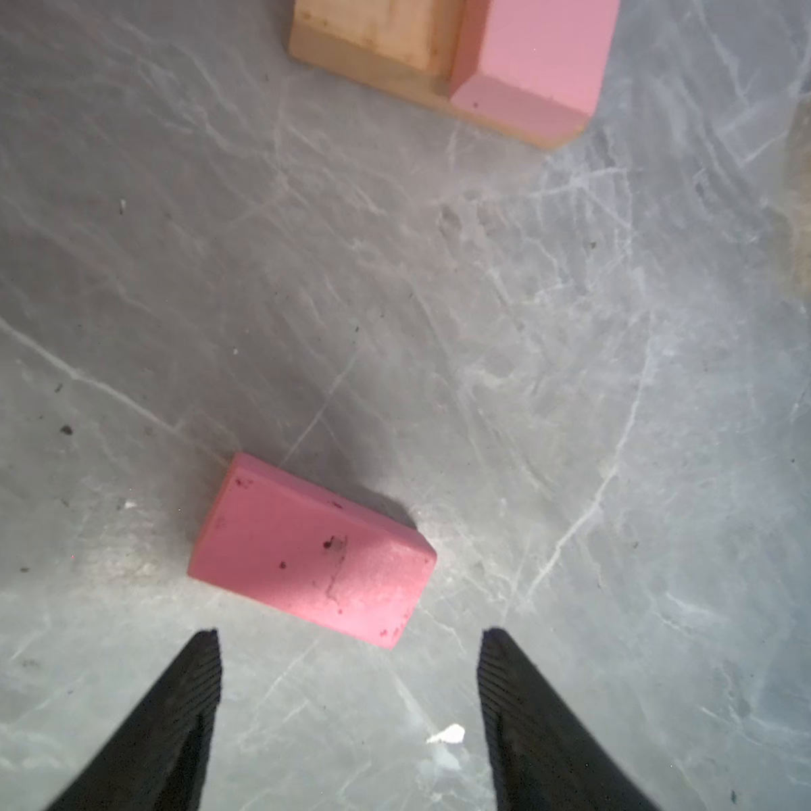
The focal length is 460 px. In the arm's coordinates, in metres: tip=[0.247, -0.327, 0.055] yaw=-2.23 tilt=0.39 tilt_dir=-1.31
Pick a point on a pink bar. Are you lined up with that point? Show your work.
Pink bar: pixel (293, 547)
Where the gripper would land: (323, 589)
Offset right in the image ≈ -0.007 m
Offset up in the image ≈ 0.012 m
Image right, in the arm's axes = (cos(yaw), sin(yaw)) = (cos(-2.23), sin(-2.23)) = (-0.612, -0.790)
Image up, in the arm's axes = (-sin(yaw), cos(yaw)) = (0.790, -0.612)
Move = offset right × image right + offset up × image up = -0.007 × (-0.612, -0.790) + 0.012 × (0.790, -0.612) = (0.014, -0.002) m
Target = tip + move = (0.247, -0.327) + (0.014, -0.002) = (0.261, -0.329) m
Distance to move = √(0.014² + (-0.002)²) = 0.014 m
Lined up (within 0.02 m)? 0.014 < 0.02, so yes
